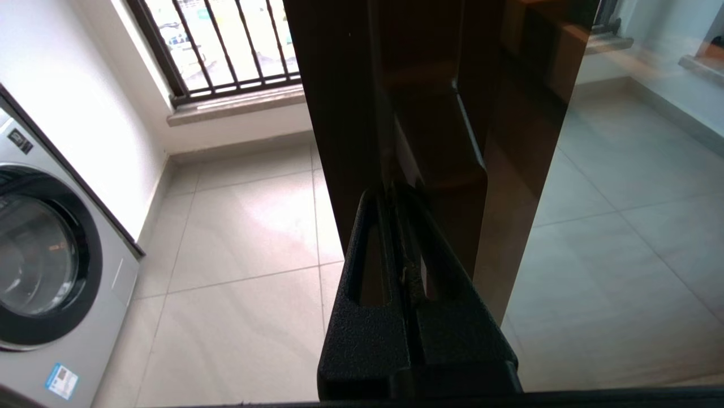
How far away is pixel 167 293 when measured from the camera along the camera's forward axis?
1.249 meters

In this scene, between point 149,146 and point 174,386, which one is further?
point 149,146

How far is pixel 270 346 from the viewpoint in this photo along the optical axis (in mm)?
1088

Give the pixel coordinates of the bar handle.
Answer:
(453, 147)

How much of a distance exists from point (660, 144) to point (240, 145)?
1.943 metres

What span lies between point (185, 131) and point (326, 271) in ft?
3.549

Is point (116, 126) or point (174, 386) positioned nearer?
point (174, 386)

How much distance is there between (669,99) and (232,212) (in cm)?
215.0

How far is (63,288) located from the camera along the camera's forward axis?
1065 mm

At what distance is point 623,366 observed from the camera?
3.696ft

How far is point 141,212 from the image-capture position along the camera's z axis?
159.1 cm

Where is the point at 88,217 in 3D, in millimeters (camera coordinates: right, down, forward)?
(-914, 56, 1216)

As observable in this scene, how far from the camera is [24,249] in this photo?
0.973 m

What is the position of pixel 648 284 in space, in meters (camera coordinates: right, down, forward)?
(1.013, 0.294, 1.269)

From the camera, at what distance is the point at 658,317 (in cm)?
120.4

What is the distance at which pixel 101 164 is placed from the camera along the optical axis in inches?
55.58

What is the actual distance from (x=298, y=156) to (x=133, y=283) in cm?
82.4
